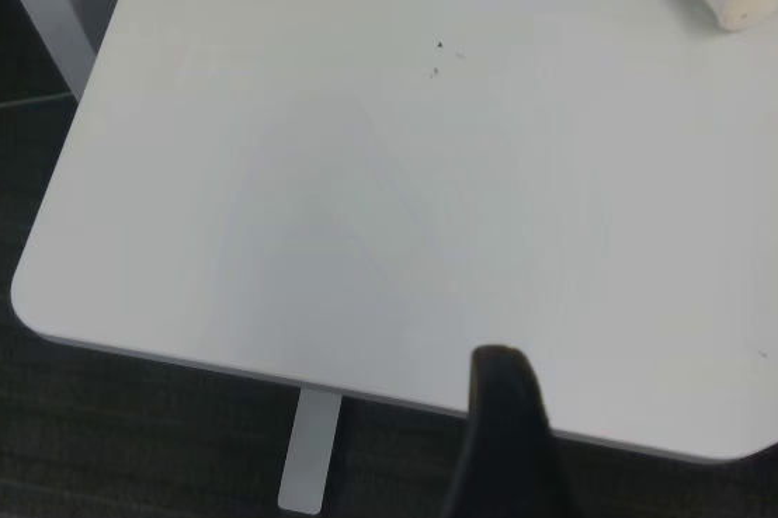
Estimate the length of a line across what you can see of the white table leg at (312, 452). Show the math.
Actual span ≈ 6.7 cm
Endpoints: (289, 447), (330, 456)
Span in pixels = √((330 − 289)² + (456 − 447)²) = 42 px
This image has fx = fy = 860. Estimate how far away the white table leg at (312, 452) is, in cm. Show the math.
Distance = focal length × actual span / span in pixels = 860 × 6.7 / 42 = 137.2 cm
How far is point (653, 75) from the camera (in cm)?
55.7
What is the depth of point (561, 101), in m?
0.55
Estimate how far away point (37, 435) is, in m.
1.42
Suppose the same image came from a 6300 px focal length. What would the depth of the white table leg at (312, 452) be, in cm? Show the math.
Distance = focal length × actual span / span in pixels = 6300 × 6.7 / 42 = 1005.0 cm
